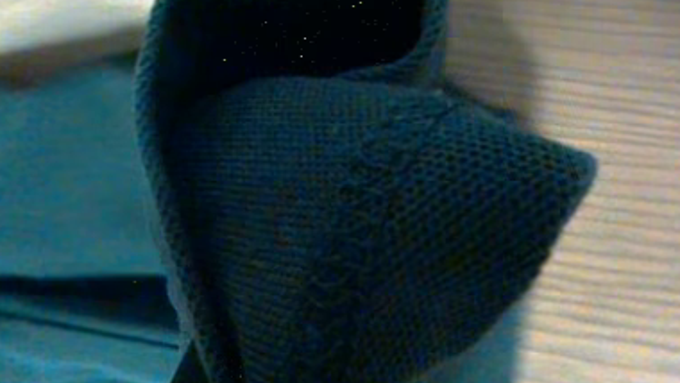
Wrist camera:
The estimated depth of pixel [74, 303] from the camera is 0.19 m.
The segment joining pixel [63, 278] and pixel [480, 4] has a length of 0.17 m.
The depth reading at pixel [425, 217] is 0.07 m.
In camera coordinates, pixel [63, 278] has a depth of 0.19 m.
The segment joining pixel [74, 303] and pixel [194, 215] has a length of 0.13 m.
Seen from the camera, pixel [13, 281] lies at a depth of 0.19 m.
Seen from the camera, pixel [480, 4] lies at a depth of 0.20 m.
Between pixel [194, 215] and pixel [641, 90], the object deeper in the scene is pixel [641, 90].
